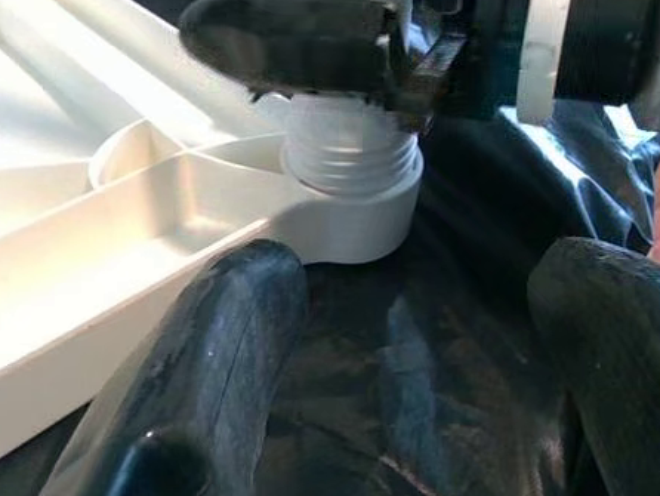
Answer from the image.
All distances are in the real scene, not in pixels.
1. How far would I have to move to get from pixel <8, 388> to pixel <244, 83> in a straight line? Use a full sentence.
distance from pixel <8, 388> to pixel <244, 83> is roughly 3.7 inches
2. Report the point-to-point distance between pixel <529, 369> and pixel <345, 71>. Use a full sentence.
In the real scene, pixel <529, 369> and pixel <345, 71> are separated by 4.0 inches, point to point.
3. Answer this for the image: pixel <289, 176> closer to the camera than pixel <345, 71>?
no
4. Please tell me the depth of pixel <244, 83> as seen from the camera. Use a full sentence.
The camera is separated from pixel <244, 83> by 6.6 inches.
5. In terms of distance to the camera, which is greater: pixel <154, 27> or pixel <511, 446>? Use a full sentence.
In this photo, of pixel <154, 27> and pixel <511, 446>, the more distant one is pixel <154, 27>.
6. Estimate the real-world distance between pixel <289, 176> and pixel <154, 27>. Use a full sentence.
The segment joining pixel <289, 176> and pixel <154, 27> has a length of 5.3 inches.
